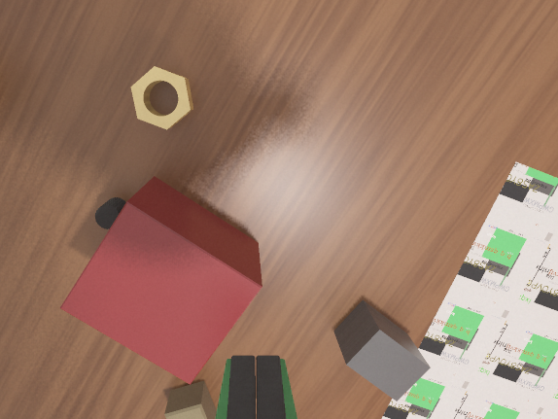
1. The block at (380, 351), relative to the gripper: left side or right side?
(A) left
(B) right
(B) right
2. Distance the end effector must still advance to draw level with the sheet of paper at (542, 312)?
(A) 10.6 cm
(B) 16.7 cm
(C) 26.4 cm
(B) 16.7 cm
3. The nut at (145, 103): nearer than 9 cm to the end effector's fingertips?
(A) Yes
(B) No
(B) No
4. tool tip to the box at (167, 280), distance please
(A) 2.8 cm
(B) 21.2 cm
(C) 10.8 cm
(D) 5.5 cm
(C) 10.8 cm
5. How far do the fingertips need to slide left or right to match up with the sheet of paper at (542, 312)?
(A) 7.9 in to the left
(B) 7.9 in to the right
(B) 7.9 in to the right
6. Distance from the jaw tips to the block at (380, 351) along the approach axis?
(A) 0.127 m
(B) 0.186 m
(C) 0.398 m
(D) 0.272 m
(A) 0.127 m
